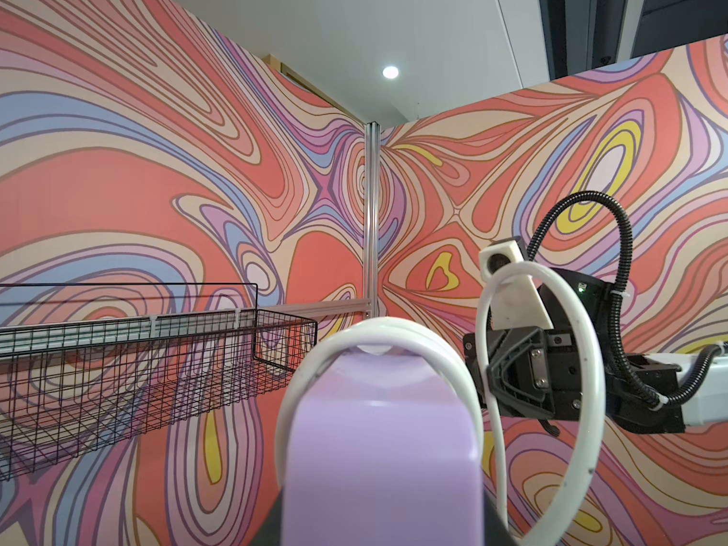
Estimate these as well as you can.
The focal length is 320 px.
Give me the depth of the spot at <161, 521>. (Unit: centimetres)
52.5
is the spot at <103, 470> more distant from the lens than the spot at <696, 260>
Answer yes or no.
no
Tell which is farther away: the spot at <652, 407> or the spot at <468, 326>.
spot at <468, 326>
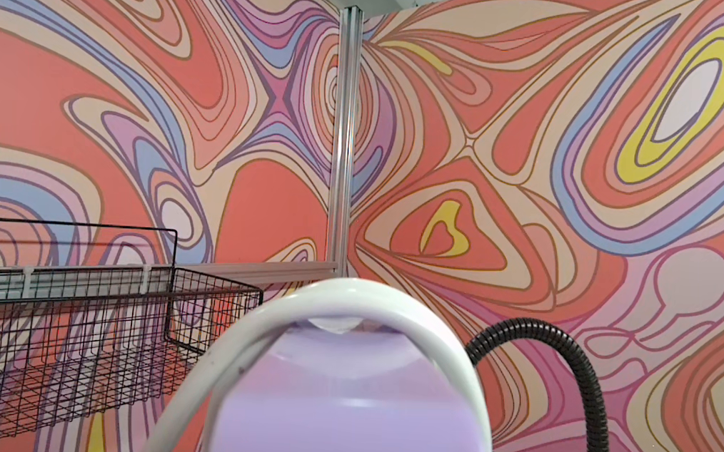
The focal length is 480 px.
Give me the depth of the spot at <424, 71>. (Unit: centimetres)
91.8
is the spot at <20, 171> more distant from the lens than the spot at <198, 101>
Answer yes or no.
no
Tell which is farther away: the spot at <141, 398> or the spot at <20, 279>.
spot at <141, 398>
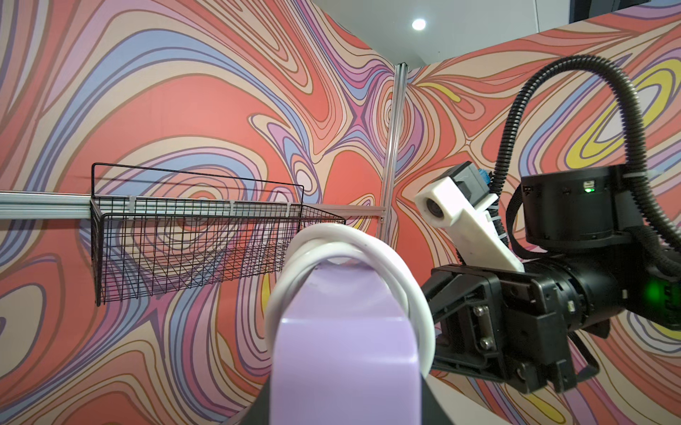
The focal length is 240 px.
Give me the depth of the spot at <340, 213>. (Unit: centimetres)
75.0
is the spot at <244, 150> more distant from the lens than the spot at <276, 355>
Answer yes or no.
yes
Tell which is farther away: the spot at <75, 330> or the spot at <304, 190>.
spot at <304, 190>
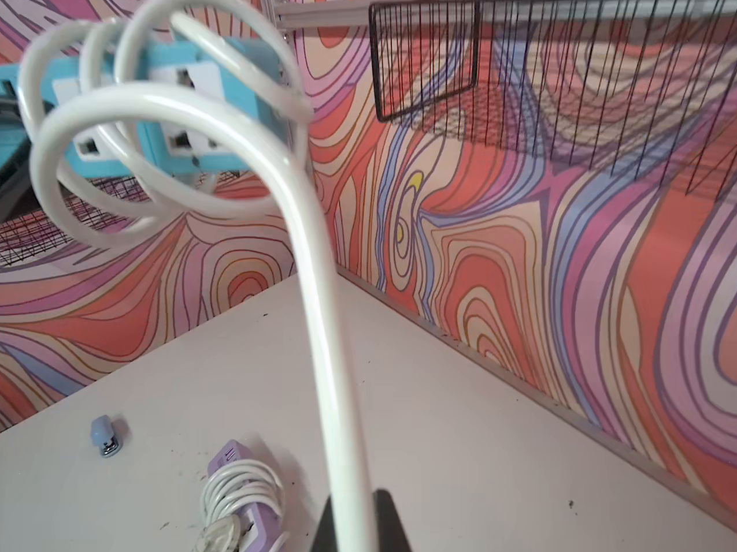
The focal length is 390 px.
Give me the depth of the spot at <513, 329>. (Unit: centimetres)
60.6
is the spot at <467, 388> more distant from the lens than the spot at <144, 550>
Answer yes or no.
yes
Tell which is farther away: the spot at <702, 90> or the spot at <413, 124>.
spot at <413, 124>
